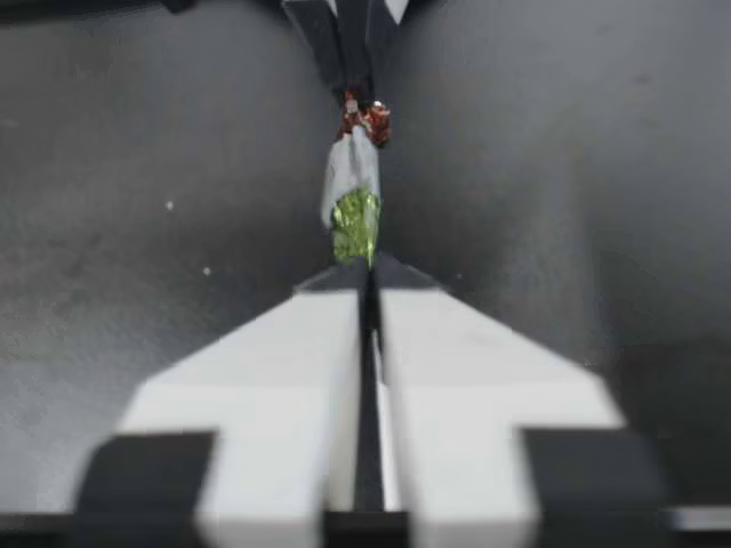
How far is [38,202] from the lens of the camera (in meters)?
0.472

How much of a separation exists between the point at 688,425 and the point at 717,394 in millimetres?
25

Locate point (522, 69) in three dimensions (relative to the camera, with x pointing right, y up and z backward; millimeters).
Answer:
(111, 149, -503)

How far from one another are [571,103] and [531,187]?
3.08 inches

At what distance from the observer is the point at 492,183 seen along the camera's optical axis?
1.483ft

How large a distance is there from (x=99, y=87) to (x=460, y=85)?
0.258 meters

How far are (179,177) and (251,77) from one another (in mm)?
98

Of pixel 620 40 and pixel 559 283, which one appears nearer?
pixel 559 283

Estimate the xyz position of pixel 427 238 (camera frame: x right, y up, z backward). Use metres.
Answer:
(0.039, 0.028, -0.434)

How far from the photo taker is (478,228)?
0.435 m

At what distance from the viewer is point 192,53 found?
536mm

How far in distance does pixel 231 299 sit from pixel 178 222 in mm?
70

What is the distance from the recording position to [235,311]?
0.416 metres

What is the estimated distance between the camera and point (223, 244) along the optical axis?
1.450ft

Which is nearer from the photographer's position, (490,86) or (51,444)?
(51,444)

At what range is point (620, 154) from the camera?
0.456 m

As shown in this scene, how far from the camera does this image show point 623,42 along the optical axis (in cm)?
50.8

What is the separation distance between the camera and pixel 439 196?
0.449m

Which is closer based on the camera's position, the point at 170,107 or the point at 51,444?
the point at 51,444

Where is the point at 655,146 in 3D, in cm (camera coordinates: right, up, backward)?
(18.4, 8.7, -45.8)

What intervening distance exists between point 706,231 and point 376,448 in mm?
231
